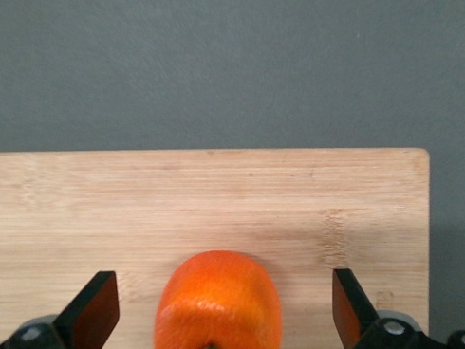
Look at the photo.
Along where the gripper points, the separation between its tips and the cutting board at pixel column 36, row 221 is 0.060 m.
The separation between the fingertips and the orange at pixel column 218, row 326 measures 0.015 m.
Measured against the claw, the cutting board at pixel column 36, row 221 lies left.
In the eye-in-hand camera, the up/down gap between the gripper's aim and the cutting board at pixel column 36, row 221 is 0.016 m up.
